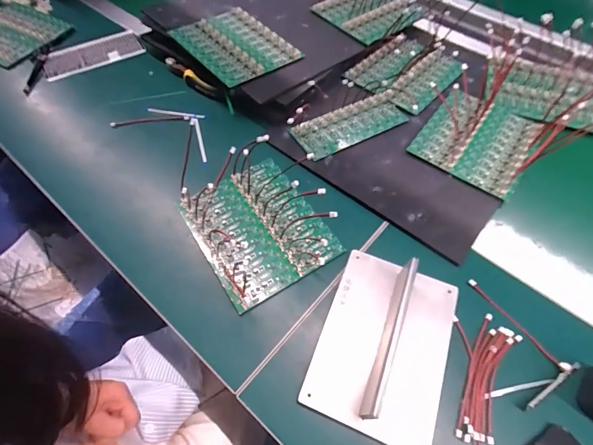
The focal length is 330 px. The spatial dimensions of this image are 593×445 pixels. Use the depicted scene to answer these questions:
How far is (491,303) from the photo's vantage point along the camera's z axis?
16.61 inches

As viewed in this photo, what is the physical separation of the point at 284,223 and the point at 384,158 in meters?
0.201

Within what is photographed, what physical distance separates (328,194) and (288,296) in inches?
6.42

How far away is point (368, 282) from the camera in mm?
419

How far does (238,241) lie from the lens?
450 millimetres

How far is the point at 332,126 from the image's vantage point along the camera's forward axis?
1.841 ft

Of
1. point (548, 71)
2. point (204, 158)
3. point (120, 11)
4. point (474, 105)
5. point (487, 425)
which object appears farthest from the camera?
point (120, 11)

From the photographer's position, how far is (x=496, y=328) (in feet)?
1.321

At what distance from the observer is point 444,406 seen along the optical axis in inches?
14.18

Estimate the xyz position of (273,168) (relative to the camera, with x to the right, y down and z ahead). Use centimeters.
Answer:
(-3.7, -8.4, 51.6)

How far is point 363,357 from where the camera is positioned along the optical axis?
0.380 meters

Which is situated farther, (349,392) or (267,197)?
(267,197)

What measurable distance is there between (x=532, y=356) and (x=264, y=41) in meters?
0.616

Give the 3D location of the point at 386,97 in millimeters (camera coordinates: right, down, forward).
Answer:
(159, -221, 599)

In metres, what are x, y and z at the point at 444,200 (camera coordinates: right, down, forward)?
(0.216, -0.032, 0.492)

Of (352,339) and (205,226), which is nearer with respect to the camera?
(352,339)

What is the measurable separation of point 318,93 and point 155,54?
334 mm

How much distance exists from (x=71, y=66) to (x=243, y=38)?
1.104 feet

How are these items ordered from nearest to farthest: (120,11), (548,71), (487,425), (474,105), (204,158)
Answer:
(487,425) < (204,158) < (474,105) < (548,71) < (120,11)

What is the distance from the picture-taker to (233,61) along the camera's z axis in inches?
22.27

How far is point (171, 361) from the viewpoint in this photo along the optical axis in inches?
18.85

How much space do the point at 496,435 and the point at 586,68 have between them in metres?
0.672

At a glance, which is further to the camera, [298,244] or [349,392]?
[298,244]
